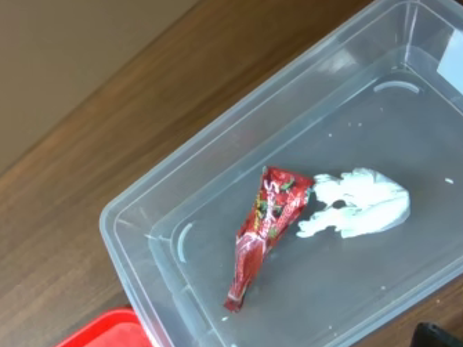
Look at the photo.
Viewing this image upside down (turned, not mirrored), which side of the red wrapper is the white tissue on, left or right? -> left
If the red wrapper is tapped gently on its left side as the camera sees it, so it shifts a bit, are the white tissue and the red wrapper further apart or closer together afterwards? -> closer together
